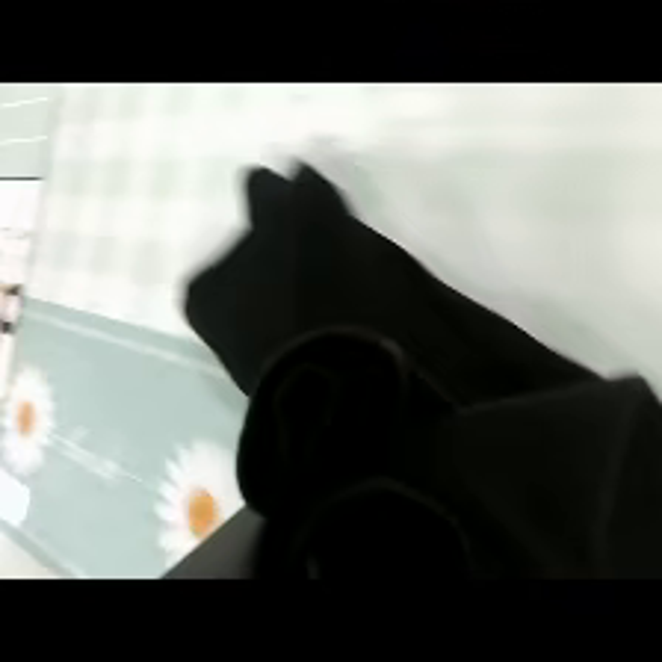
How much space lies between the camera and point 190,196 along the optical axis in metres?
0.601

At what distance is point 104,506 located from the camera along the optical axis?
2.117 ft

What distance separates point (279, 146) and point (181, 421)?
0.785 feet

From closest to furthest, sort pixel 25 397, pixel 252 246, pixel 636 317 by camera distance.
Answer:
1. pixel 636 317
2. pixel 252 246
3. pixel 25 397

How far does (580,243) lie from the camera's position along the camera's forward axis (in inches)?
14.14

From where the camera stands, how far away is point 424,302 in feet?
1.368

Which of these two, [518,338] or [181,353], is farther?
[181,353]

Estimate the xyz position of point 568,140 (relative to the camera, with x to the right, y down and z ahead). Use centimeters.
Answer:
(15.4, -12.4, 37.1)

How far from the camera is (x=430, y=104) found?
0.436m

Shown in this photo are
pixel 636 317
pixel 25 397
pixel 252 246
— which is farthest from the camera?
pixel 25 397

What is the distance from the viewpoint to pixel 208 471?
548 mm

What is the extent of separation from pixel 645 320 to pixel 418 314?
12.6cm

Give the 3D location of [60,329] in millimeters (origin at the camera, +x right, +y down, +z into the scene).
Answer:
(-247, -42, 738)

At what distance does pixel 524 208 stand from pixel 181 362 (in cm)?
31.5

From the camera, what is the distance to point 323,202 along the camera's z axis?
18.97 inches

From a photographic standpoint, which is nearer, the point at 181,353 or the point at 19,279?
the point at 181,353

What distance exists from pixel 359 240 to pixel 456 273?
0.252ft

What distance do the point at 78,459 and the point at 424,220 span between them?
43.6 centimetres

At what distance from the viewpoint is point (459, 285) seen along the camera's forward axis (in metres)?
0.407

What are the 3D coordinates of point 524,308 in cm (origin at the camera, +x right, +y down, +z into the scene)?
(13.2, -3.3, 37.7)

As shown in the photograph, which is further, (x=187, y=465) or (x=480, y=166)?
(x=187, y=465)

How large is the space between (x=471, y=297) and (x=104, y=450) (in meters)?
0.401

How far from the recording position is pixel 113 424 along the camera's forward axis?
648 mm
